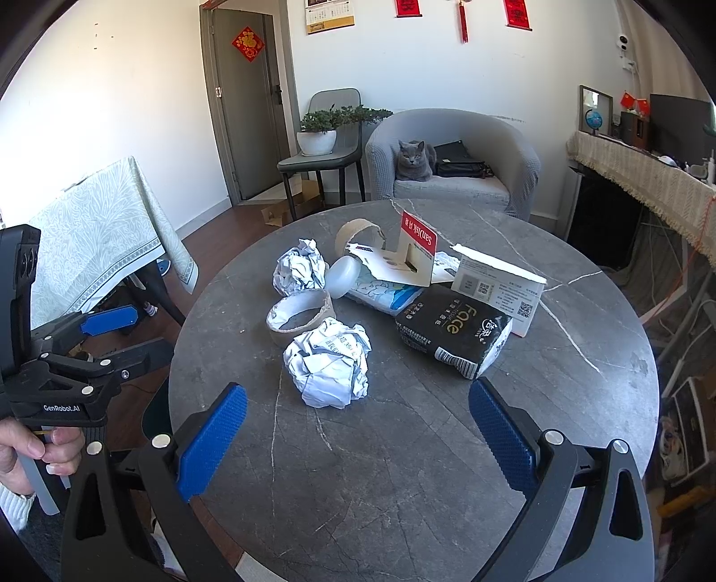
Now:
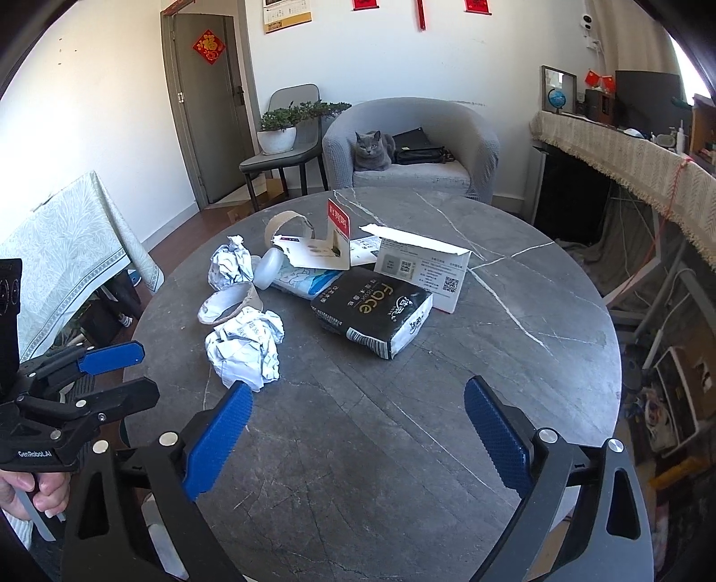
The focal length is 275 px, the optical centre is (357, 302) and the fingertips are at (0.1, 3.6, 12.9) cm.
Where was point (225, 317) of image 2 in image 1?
[300, 326]
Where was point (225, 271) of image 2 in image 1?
[298, 276]
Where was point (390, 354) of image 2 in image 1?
[476, 375]
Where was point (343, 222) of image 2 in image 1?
[427, 238]
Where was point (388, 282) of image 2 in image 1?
[470, 303]
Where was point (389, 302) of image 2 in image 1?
[475, 324]
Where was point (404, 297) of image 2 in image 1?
[489, 320]
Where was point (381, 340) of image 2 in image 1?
[472, 362]
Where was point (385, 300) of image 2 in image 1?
[470, 321]
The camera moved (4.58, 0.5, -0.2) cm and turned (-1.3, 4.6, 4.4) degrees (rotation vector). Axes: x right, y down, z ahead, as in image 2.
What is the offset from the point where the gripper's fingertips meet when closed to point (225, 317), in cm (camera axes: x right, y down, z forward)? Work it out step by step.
Same point in image 1: (300, 326)
Lens distortion: too large to triangulate
Depth by eye ≈ 18.9 cm
Right of the camera ≈ -9.8 cm
Down from the camera ≈ 1.2 cm
Offset = (right, down, depth) − fingertips = (-9.8, 1.2, 18.9) − (0.1, 3.6, 12.9) = (-9.9, -2.4, 6.0) cm
Between the fingers? no
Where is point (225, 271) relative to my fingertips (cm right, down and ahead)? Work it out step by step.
Same point in image 1: (298, 276)
Lens distortion: too large to triangulate
Depth by eye ≈ 21.6 cm
Right of the camera ≈ -11.3 cm
Down from the camera ≈ -2.6 cm
Offset = (right, down, depth) − fingertips = (-11.3, -2.6, 21.6) − (0.1, 3.6, 12.9) = (-11.4, -6.2, 8.7) cm
Between the fingers? no
